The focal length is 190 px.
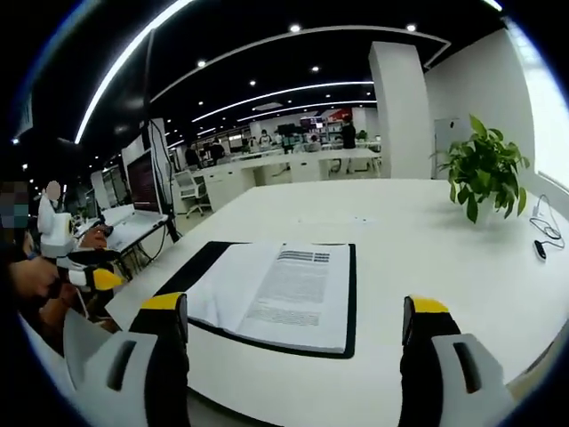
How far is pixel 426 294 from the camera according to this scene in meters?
0.279

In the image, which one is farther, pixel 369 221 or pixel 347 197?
pixel 347 197

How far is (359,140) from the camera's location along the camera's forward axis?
15.940 ft

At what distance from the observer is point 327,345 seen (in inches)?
9.17

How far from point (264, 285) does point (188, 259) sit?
1.051 feet

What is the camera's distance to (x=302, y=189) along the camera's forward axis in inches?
41.44

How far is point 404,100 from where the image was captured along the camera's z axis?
1949 millimetres

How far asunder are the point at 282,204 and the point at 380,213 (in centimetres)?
44.4

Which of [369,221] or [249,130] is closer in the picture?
[369,221]

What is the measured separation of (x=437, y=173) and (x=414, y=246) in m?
3.398

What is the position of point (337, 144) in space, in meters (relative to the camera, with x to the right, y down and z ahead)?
(1.147, -1.848, 4.368)

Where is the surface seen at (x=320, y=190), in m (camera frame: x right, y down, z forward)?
(0.154, -0.146, 0.988)

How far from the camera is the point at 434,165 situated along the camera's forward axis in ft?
8.584

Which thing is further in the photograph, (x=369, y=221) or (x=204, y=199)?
(x=204, y=199)

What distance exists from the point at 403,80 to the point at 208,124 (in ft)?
18.415

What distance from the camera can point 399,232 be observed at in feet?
1.638

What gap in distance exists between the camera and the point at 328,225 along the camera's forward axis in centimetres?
61.4

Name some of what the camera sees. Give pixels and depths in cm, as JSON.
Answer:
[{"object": "folder", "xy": [200, 266], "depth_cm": 49.2}]
